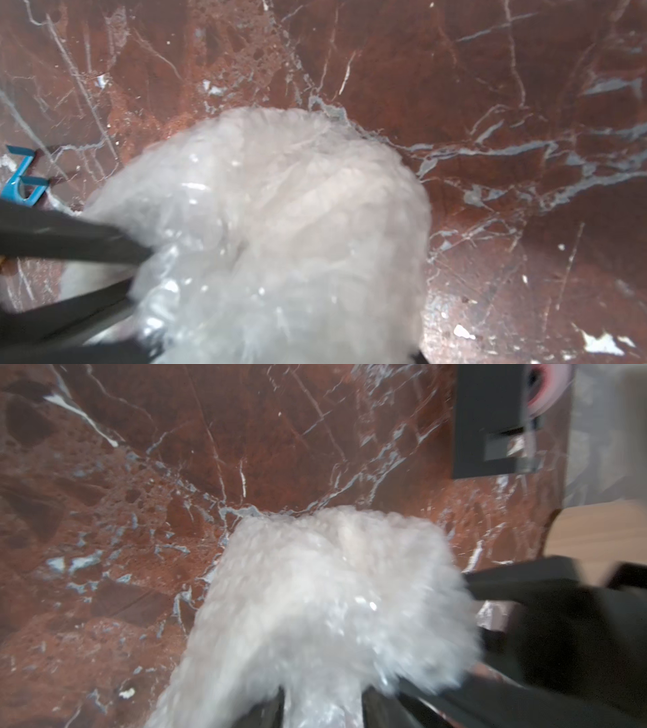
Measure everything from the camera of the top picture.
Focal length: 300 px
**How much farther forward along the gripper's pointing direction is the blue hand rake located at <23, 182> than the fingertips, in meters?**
0.187

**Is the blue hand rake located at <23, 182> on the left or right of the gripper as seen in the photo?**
left

